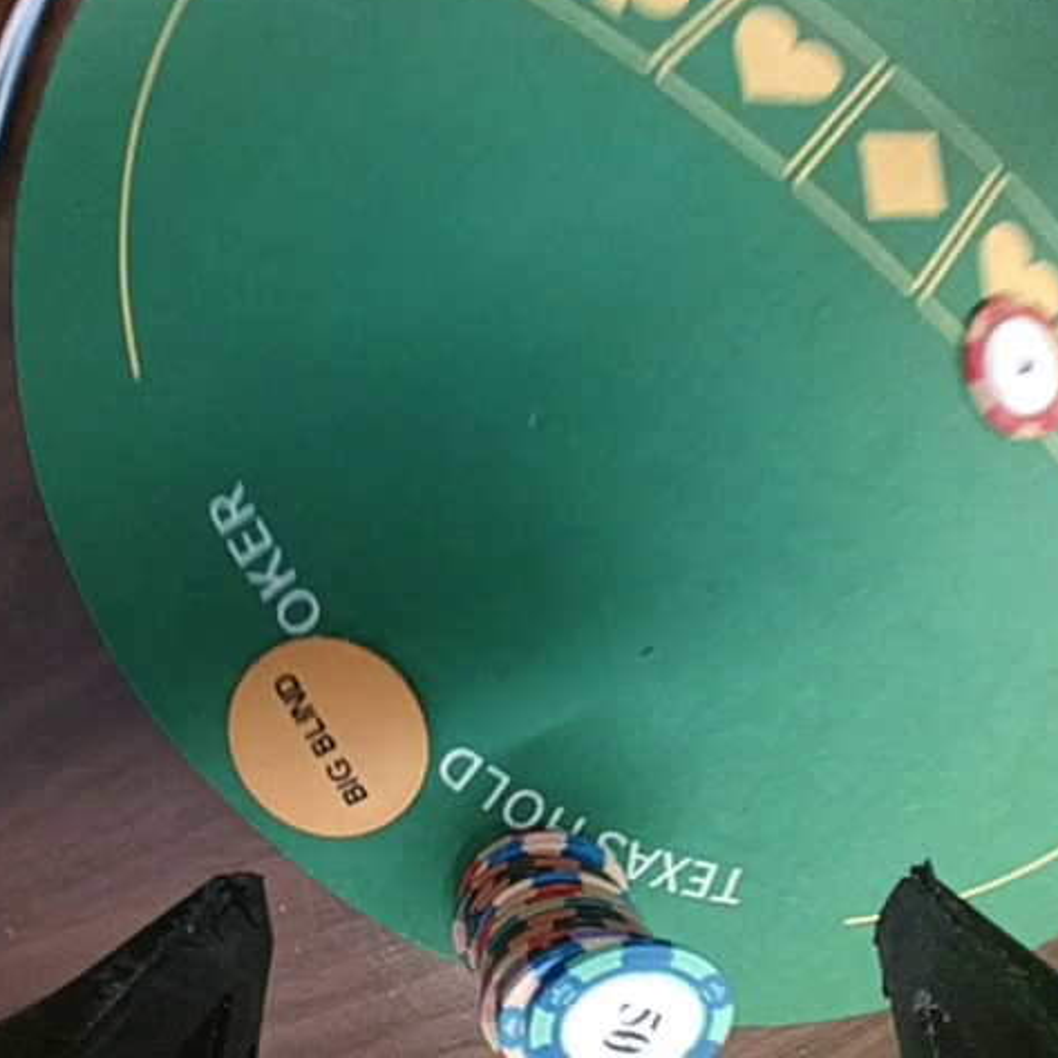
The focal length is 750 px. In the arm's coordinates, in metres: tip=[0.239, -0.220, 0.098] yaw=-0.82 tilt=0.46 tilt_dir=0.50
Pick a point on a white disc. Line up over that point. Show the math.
White disc: pixel (1025, 365)
Spot straight below the gripper: (536, 765)
Error right in the picture ≈ 0.134 m
Error up in the picture ≈ 0.102 m
Picture right, in the arm's axes = (cos(yaw), sin(yaw)) = (cos(-0.82), sin(-0.82)) = (0.682, -0.731)
Picture up, in the arm's axes = (-sin(yaw), cos(yaw)) = (0.731, 0.682)
Move = error right × picture right + error up × picture up = 0.134 × (0.682, -0.731) + 0.102 × (0.731, 0.682) = (0.166, -0.028) m
New position = tip + move = (0.239, -0.220) + (0.166, -0.028) = (0.405, -0.248) m
Length of the move = √(0.166² + (-0.028)²) = 0.168 m
Lined up to begin with (within 0.02 m)? 0.168 ≥ 0.02, so no
